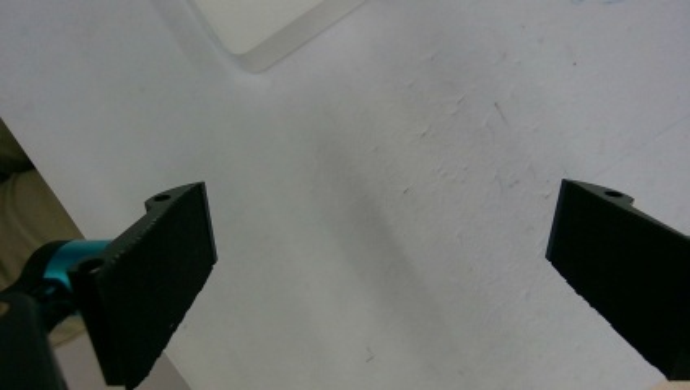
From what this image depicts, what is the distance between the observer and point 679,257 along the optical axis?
0.065 meters

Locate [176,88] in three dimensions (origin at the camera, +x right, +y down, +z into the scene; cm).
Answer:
(-9.4, -5.9, 19.7)

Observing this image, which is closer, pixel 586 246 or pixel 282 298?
pixel 586 246

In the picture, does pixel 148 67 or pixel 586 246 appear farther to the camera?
pixel 148 67

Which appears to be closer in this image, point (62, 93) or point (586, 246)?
point (586, 246)

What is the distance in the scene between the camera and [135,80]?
19.8cm

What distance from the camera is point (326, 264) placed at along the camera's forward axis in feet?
0.653

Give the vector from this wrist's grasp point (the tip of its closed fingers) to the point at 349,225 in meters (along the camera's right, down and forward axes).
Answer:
(-0.006, 0.011, 0.086)

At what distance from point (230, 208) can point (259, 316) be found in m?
0.063

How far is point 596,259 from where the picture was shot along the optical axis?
8.3 centimetres

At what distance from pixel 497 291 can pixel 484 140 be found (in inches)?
3.35

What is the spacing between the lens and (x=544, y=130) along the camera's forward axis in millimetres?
195

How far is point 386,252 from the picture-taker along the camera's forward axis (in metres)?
0.198

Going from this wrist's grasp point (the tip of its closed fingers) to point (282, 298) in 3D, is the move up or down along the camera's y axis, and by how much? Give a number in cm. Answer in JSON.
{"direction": "down", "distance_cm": 5.2}

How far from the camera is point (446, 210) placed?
7.75 inches

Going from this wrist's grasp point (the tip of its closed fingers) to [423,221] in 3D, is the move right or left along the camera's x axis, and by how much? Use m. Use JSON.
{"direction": "right", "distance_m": 0.035}

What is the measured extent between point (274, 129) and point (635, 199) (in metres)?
0.205

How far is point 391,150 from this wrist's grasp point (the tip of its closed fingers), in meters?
0.091

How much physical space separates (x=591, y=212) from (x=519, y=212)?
119 millimetres

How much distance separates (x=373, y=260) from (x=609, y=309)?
12.7 centimetres

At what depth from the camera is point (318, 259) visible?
199 millimetres

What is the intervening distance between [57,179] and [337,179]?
0.524 ft

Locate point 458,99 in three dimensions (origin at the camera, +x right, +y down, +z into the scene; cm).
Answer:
(6.3, -5.2, 19.5)

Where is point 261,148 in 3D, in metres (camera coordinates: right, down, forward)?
(-0.046, -0.026, 0.198)

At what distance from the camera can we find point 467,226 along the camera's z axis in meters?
0.197
